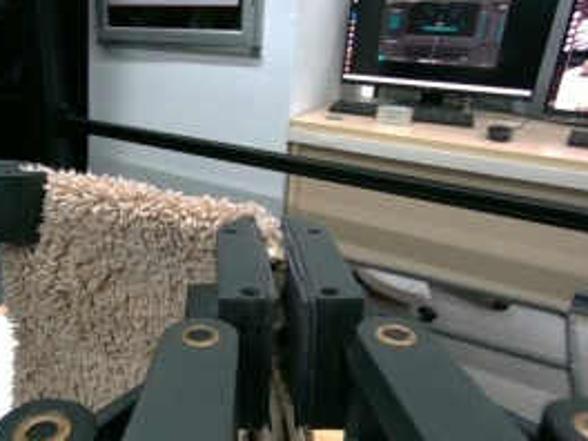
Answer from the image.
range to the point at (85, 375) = 0.16 m.
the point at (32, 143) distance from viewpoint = 1.59 m.
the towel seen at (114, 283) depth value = 0.15 m.
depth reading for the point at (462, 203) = 1.03 m.
